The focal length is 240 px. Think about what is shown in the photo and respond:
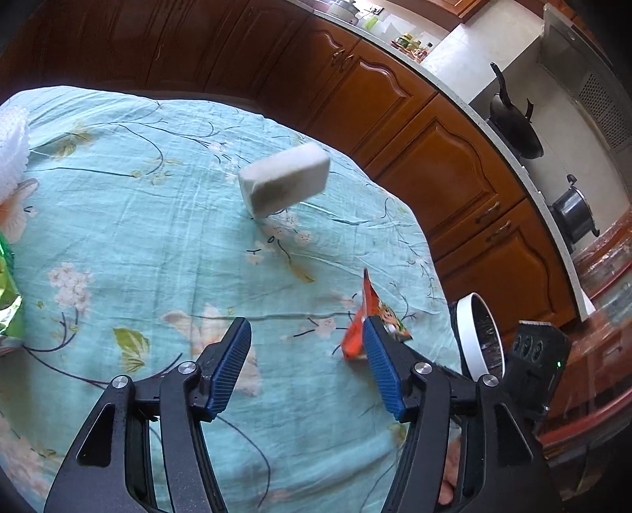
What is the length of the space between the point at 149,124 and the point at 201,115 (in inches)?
3.12

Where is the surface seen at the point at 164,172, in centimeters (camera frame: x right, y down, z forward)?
(-13.7, -8.5, 20.0)

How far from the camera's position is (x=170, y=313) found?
0.147 meters

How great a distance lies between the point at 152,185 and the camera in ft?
0.609

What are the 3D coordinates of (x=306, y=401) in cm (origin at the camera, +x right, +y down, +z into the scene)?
(0.2, 11.0, 16.5)

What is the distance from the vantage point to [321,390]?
17.7 cm

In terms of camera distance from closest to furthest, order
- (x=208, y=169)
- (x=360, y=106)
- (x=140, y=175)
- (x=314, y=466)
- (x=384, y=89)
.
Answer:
(x=314, y=466) < (x=140, y=175) < (x=208, y=169) < (x=384, y=89) < (x=360, y=106)

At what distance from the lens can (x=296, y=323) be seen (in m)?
0.199

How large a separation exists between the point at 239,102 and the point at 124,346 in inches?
61.02

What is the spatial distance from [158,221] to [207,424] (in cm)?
15.8

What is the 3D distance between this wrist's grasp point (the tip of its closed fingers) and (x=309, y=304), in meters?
0.087

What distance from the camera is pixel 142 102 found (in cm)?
22.6

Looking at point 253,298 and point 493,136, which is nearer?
point 253,298

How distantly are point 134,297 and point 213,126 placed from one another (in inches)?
9.63

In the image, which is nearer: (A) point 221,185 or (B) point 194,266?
(B) point 194,266

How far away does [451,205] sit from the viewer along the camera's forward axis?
71.0 centimetres

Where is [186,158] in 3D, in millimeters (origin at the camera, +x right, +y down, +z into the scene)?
(-125, -107, 223)

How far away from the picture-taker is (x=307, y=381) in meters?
0.176

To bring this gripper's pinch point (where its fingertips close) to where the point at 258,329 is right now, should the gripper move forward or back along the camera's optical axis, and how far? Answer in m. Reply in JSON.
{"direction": "forward", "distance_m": 0.048}

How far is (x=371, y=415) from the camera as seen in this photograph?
185 millimetres

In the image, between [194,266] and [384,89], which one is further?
[384,89]

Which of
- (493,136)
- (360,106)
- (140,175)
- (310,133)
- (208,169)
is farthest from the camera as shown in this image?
(310,133)

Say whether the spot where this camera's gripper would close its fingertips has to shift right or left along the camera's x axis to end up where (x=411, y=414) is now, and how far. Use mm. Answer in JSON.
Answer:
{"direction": "right", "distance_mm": 35}

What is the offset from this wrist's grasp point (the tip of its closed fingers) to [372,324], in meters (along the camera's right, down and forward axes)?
(0.031, -0.005, -0.024)

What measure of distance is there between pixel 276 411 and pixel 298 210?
0.680ft

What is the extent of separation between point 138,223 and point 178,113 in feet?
0.624

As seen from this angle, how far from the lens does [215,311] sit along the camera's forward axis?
16.7cm
